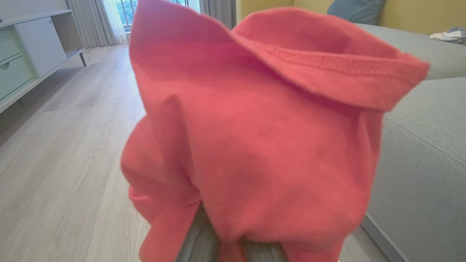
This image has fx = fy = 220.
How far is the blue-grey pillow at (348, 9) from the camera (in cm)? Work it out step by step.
Actual size ≈ 38.5 cm
Endpoints: (328, 9), (381, 9)
Size in the image = 381 − 328 = 53 px
Distance from the camera = focal length × actual size ÷ size in the image = 220 × 38.5 ÷ 53 = 159.8 cm
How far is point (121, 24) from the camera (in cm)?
305.8
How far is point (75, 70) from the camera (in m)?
2.12
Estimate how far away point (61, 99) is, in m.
1.52
